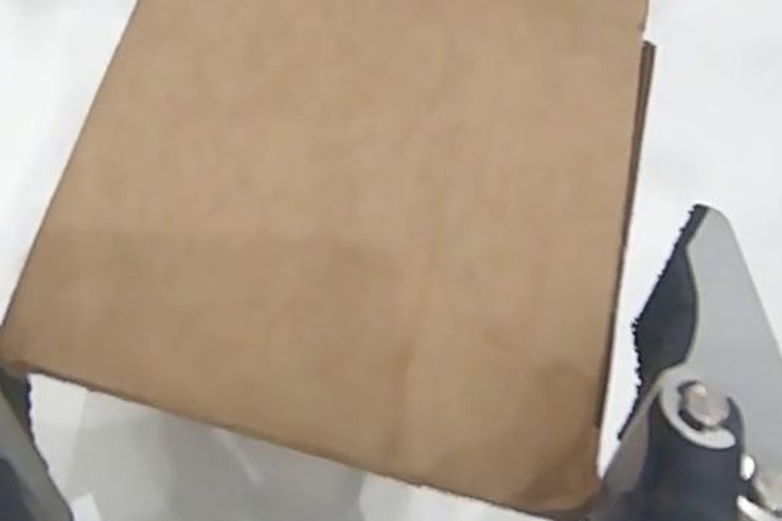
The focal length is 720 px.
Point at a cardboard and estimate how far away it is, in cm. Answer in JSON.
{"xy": [340, 204], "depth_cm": 9.8}
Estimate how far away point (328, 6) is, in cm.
11.1
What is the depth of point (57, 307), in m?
0.09
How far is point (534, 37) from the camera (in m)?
0.12
